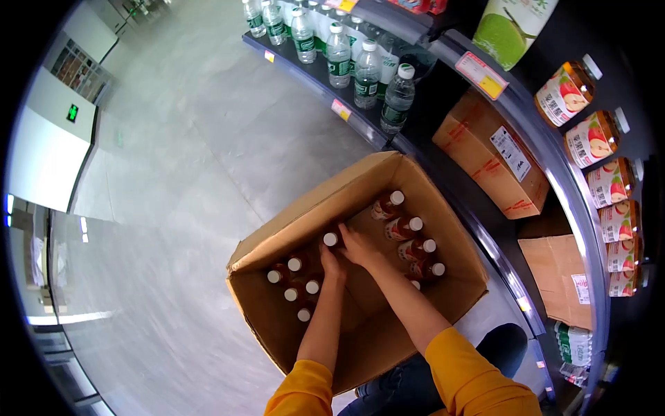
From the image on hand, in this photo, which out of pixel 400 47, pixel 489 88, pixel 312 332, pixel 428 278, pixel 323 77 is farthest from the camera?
pixel 323 77

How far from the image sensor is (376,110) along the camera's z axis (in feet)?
1.868

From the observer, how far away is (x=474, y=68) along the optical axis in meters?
0.195

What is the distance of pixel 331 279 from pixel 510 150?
525 mm

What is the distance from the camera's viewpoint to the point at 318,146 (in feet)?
2.255

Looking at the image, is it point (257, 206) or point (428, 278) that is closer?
point (428, 278)

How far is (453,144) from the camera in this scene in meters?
0.466

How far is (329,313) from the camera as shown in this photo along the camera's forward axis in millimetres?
369

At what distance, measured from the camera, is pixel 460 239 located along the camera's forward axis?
0.349 m

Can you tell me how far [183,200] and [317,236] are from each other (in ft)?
1.904

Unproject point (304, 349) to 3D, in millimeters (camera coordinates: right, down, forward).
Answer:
(-49, 242, 307)

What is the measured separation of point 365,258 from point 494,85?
38.8 centimetres

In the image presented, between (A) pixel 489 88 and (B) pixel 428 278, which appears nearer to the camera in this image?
(A) pixel 489 88

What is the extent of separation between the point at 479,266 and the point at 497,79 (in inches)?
12.59

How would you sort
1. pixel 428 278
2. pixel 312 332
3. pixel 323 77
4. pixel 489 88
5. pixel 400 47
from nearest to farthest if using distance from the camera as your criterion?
pixel 489 88, pixel 312 332, pixel 400 47, pixel 428 278, pixel 323 77

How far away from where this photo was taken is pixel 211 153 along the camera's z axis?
72.0cm

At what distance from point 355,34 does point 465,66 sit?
368mm

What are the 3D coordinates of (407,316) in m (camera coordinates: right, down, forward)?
(0.118, 0.171, 0.292)

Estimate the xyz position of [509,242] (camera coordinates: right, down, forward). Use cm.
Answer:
(57.7, 11.1, 51.7)

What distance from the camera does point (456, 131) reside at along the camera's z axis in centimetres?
41.9

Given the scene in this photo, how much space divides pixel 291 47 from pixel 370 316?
994mm

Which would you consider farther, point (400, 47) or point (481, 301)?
point (481, 301)

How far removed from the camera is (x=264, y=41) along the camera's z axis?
27.13 inches
